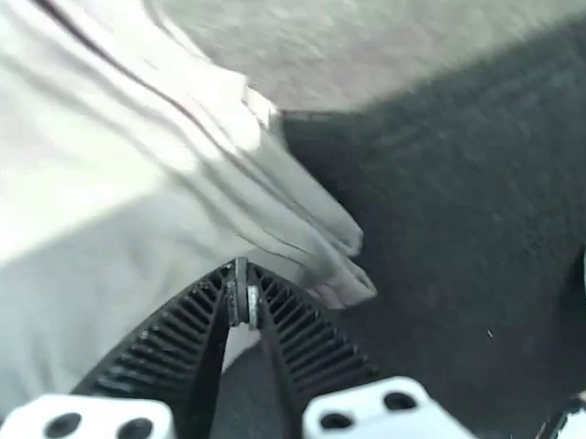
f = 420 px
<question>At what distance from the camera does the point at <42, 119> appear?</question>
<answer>13.5 cm</answer>
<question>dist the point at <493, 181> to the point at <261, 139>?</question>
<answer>8.5 cm</answer>
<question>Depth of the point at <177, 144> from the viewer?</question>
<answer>14.1 cm</answer>
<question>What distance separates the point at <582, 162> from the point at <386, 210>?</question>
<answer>7.0 cm</answer>
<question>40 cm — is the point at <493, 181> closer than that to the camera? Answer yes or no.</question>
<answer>yes</answer>
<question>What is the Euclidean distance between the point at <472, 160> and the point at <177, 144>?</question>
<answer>10.3 cm</answer>
